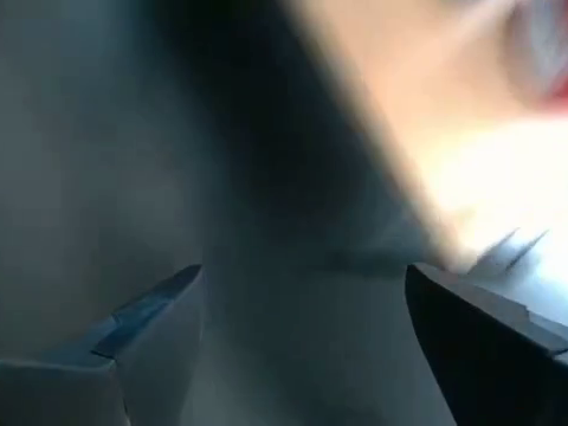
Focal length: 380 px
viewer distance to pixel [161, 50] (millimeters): 309
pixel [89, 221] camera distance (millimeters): 279
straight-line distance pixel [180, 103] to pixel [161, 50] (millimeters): 46
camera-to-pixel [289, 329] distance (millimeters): 320
